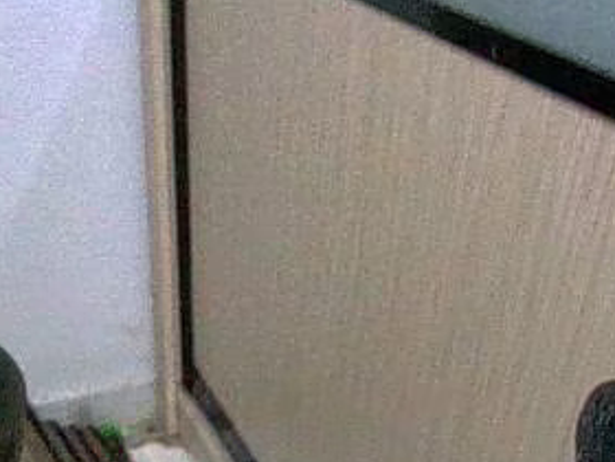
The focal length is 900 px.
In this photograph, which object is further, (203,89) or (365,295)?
(203,89)

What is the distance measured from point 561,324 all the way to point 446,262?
4.08 inches

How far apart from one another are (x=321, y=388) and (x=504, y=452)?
253 millimetres

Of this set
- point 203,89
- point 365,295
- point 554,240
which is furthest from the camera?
point 203,89

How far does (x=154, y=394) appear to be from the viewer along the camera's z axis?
123.5cm

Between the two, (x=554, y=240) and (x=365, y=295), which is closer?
(x=554, y=240)

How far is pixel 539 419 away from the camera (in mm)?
529

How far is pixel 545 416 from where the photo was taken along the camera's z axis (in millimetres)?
523

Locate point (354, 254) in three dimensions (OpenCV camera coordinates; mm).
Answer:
(35, 19, 689)

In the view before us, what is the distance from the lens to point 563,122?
474mm

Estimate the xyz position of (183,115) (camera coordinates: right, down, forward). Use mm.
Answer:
(-134, -122, 982)

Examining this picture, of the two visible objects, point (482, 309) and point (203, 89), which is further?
point (203, 89)

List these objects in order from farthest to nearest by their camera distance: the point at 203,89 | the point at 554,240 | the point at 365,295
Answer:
the point at 203,89 → the point at 365,295 → the point at 554,240

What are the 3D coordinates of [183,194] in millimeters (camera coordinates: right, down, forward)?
(-143, -40, 1039)

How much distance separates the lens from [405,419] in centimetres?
66.6

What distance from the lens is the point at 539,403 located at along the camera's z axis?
527mm

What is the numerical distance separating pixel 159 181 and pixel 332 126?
40.2 cm

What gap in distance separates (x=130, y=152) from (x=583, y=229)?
69.1 centimetres

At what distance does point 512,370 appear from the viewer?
1.780 feet

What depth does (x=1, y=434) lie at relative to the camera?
8.8 cm

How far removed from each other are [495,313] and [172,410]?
2.455 ft

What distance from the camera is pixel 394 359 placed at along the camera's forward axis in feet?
2.185

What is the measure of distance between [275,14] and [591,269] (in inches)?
14.51
